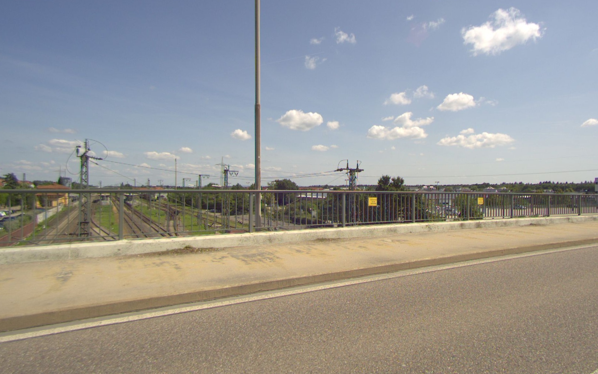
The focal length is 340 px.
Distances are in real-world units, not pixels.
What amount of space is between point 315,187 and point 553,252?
560cm

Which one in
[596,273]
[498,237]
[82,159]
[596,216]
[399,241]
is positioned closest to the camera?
[596,273]

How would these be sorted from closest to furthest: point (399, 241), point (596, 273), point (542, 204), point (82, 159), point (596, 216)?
point (596, 273), point (399, 241), point (542, 204), point (596, 216), point (82, 159)

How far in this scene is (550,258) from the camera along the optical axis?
275 inches

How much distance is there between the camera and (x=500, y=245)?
7.63 meters

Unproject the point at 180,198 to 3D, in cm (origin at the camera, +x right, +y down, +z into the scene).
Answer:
(-237, 22, 691)

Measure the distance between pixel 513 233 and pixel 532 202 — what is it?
483 centimetres

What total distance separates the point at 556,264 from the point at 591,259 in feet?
4.13

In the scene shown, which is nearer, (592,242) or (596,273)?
(596,273)

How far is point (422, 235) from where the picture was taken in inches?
339

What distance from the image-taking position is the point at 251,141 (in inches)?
312

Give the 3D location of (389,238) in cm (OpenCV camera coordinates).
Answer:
(218, 118, 814)

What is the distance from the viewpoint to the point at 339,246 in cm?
716

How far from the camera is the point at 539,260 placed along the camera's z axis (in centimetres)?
667

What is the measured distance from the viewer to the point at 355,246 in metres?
7.15

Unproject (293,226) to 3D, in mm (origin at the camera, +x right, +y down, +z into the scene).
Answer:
(-125, 894, 8101)

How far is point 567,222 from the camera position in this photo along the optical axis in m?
12.6

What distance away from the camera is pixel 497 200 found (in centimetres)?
1180

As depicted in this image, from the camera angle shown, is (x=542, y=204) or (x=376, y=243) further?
(x=542, y=204)

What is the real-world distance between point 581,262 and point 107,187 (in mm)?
9258

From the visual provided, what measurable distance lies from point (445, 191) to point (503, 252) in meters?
3.41

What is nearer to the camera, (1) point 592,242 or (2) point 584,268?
(2) point 584,268

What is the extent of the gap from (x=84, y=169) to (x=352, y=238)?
19.3 m
